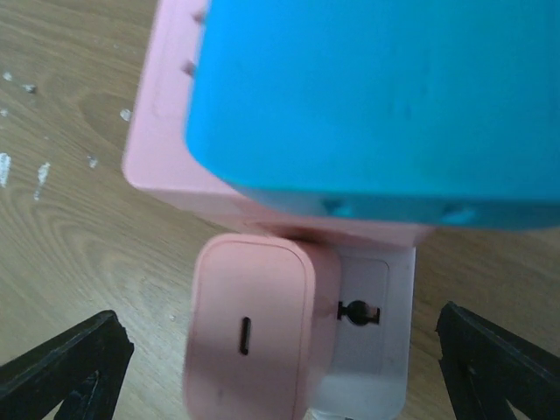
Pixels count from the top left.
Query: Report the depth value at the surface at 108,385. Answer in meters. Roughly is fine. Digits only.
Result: 0.08
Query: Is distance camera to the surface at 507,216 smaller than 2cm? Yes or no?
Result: No
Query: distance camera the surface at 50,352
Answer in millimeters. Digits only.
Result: 67
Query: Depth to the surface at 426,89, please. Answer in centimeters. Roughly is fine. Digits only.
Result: 4
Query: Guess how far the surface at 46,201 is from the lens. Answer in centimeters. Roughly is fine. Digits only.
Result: 19
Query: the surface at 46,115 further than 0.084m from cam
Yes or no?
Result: Yes
